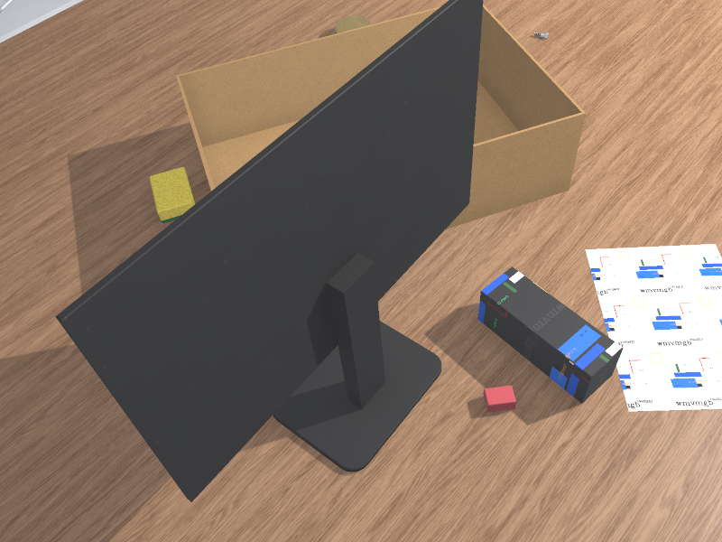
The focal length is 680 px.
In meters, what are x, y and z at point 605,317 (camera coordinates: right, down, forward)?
(0.373, 0.071, 1.038)

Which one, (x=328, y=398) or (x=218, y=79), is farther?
(x=218, y=79)

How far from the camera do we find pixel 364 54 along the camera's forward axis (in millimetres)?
1335

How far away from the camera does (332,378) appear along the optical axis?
3.261 ft

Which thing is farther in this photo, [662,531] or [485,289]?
[485,289]

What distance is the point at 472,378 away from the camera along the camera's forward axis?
98.9 centimetres

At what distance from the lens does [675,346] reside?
997 mm

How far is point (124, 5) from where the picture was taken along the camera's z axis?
1757mm

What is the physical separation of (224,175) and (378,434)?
623mm

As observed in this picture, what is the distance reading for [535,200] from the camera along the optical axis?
47.44 inches

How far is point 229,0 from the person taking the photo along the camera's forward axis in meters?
1.734

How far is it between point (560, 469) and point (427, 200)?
39.3 cm

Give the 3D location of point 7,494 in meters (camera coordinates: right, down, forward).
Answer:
(-0.483, 0.306, 0.928)

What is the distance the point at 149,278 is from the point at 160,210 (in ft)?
2.368

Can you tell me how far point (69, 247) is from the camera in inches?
47.98

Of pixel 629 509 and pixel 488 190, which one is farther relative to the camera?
pixel 488 190

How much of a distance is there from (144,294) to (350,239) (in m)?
0.283
